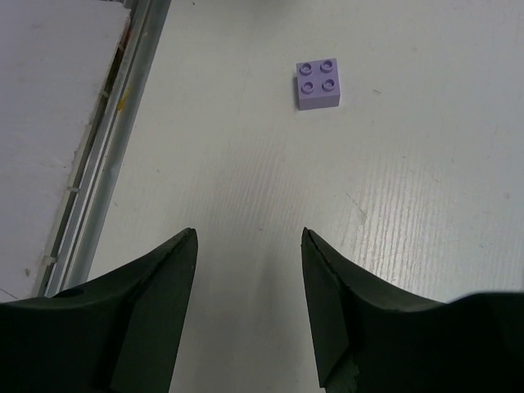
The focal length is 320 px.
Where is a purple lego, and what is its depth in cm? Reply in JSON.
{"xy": [317, 77], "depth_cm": 24.6}
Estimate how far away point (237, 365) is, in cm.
23.2
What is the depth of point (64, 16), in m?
0.32
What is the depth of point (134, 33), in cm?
30.5
